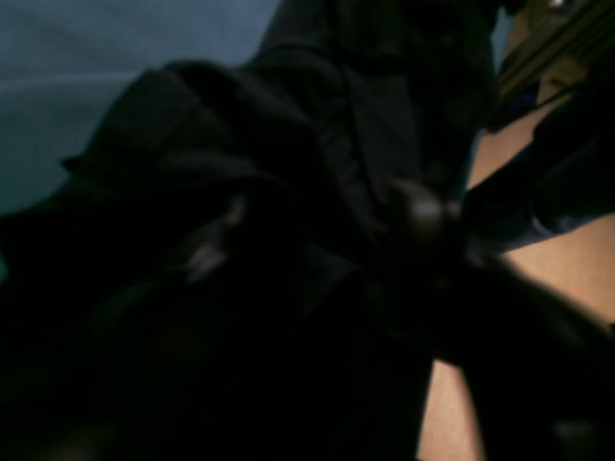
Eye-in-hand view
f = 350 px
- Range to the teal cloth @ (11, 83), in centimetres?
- 18.3 cm.
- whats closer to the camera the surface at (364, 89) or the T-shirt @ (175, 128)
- The T-shirt @ (175, 128).
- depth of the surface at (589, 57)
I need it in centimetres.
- 58.8 cm.
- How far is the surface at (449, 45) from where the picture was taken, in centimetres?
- 27.2 cm.
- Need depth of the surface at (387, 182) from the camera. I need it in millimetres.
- 204 mm.
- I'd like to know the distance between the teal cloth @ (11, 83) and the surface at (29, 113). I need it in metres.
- 0.018 m.
